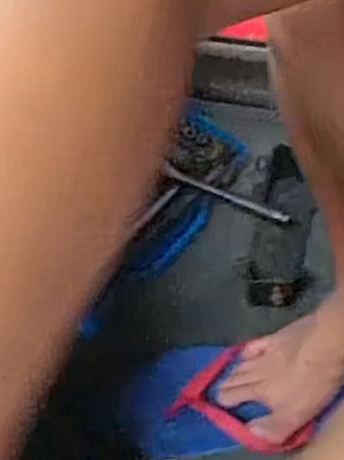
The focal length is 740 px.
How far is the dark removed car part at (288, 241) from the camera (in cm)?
88.0
